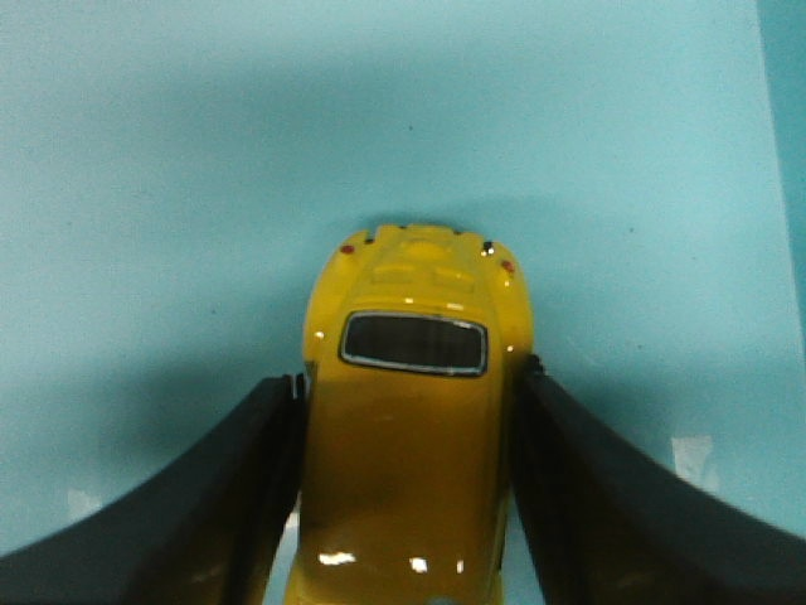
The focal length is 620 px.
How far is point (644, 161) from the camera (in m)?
0.165
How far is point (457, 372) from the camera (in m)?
0.112
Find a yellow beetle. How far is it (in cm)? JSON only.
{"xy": [418, 339], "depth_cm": 11.4}
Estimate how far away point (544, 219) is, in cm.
16.3
